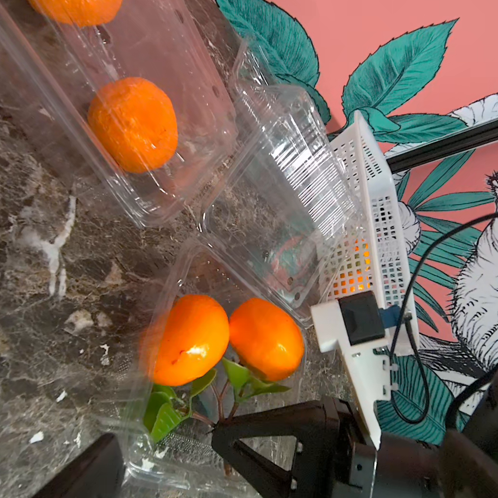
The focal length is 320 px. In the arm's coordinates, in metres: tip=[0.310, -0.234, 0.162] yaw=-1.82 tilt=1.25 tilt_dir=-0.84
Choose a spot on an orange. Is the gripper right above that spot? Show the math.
Orange: pixel (267, 337)
Spot straight below the gripper: (25, 439)
Gap right in the image ≈ 0.087 m
Gap up in the image ≈ 0.055 m
Image right, in the arm's axes = (cos(yaw), sin(yaw)) = (cos(-1.82), sin(-1.82)) = (-0.247, -0.969)
Image up, in the arm's axes = (-sin(yaw), cos(yaw)) = (0.969, -0.247)
Move = gap right × image right + gap up × image up = 0.087 × (-0.247, -0.969) + 0.055 × (0.969, -0.247) = (0.032, -0.098) m
Goal = tip + move = (0.310, -0.234) + (0.032, -0.098) = (0.342, -0.332) m
Distance to move = √(0.032² + (-0.098)²) = 0.103 m
Lined up (within 0.02 m)? 0.103 ≥ 0.02, so no
